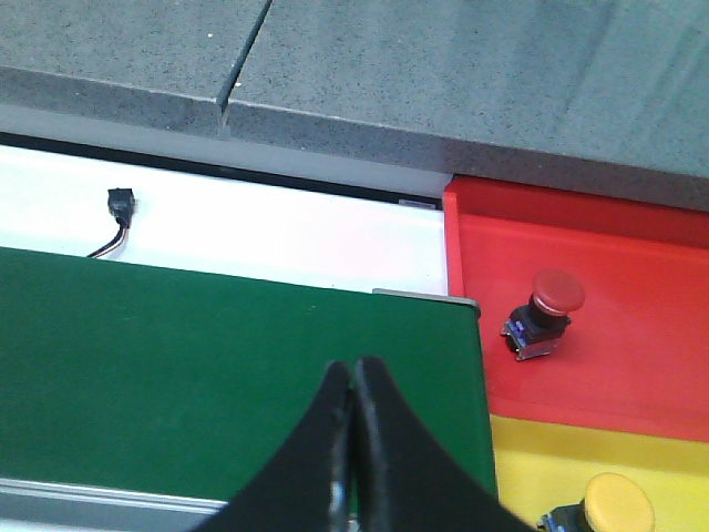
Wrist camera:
Question: How far apart are the fingertips and the yellow tray at x=545, y=460? A rough figure will do. Reply in plain English.
Answer: My estimate: 0.33 m.

Question: From fingertips to the yellow button at x=616, y=507, what's the distance? A rough figure will do. Reply in plain English.
Answer: Looks like 0.26 m.

Question: Which of the red button at x=557, y=294 or the black connector at x=122, y=202 is nearest the gripper's fingertips? Reply in plain English.
Answer: The red button is closer.

